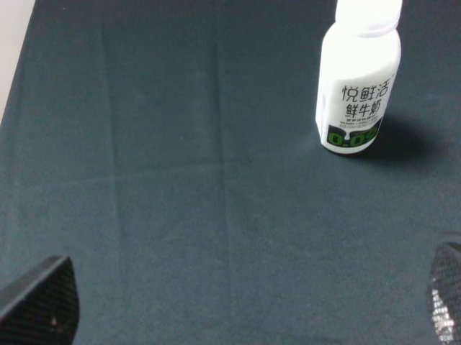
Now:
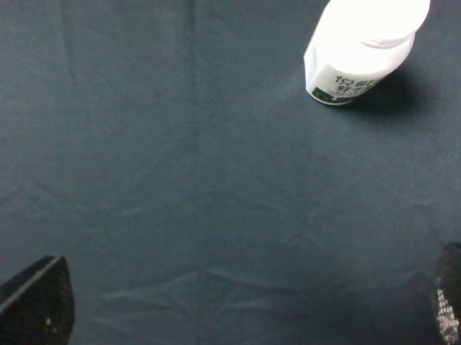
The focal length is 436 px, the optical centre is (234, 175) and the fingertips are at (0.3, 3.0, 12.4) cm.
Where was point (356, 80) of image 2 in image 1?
[359, 87]
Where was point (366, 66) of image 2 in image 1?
[364, 67]
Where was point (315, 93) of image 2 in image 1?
[330, 138]
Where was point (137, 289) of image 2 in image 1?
out of view
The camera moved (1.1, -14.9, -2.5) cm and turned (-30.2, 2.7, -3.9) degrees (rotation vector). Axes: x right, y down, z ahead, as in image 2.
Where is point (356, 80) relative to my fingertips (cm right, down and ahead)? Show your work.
Match in image 1: (359, 87)
Lens distortion: small
Corrected for the turn = (359, 87) rotated by (30.2, -2.7, 3.9) degrees = (387, -195)
Disparity in y = -195 - 80 = -275 px
Pixels from centre = -195 - 175 = -370 px
Depth = (focal length · move down - pixels from centre · move ahead) / disparity = (436 · (-14.9) - (-370) · (-2.5)) / (-275) = (-6496.4 - 925) / (-275) = -7421.4 / (-275) = 27.0 cm
Right of the camera = (x - centre x) · depth / focal length = (356 - 234) · 27.0 / 436 = 7.6 cm
Down from the camera = (y - centre y) · depth / focal length = (80 - 175) · 27.0 / 436 = -5.9 cm
From the fingertips = (right, down, depth) - fingertips = (7.6, -5.9, 27.0) - (0.3, 3.0, 12.4) = (7.3, -8.9, 14.6) cm
Is that point where the fingertips would close? no
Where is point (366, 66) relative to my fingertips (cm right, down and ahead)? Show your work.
Match in image 1: (364, 67)
Lens distortion: small
Corrected for the turn = (364, 67) rotated by (30.2, -2.7, 3.9) degrees = (400, -229)
Disparity in y = -229 - 66 = -295 px
Pixels from centre = -229 - 175 = -404 px
Depth = (focal length · move down - pixels from centre · move ahead) / disparity = (436 · (-14.9) - (-404) · (-2.5)) / (-295) = (-6496.4 - 1010) / (-295) = -7506.4 / (-295) = 25.4 cm
Right of the camera = (x - centre x) · depth / focal length = (366 - 234) · 25.4 / 436 = 7.7 cm
Down from the camera = (y - centre y) · depth / focal length = (66 - 175) · 25.4 / 436 = -6.3 cm
From the fingertips = (right, down, depth) - fingertips = (7.7, -6.3, 25.4) - (0.3, 3.0, 12.4) = (7.4, -9.3, 13.0) cm
Is that point where the fingertips would close? no
